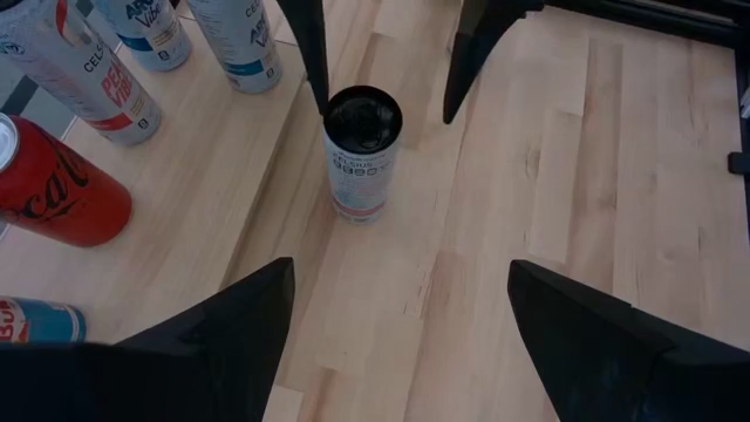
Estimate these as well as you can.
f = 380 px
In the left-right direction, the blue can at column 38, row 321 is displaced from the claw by 247 millimetres left.
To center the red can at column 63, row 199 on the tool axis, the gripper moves 230 millimetres left and 24 millimetres down.
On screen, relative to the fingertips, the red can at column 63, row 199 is higher.
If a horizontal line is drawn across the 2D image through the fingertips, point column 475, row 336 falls below it.
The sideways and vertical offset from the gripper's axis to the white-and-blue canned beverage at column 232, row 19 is 126 millimetres left and 99 millimetres up.
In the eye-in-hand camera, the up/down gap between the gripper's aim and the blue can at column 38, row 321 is 104 millimetres down.
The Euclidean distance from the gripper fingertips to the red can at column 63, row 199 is 276 millimetres.
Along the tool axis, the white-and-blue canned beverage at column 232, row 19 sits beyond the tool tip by 235 millimetres.
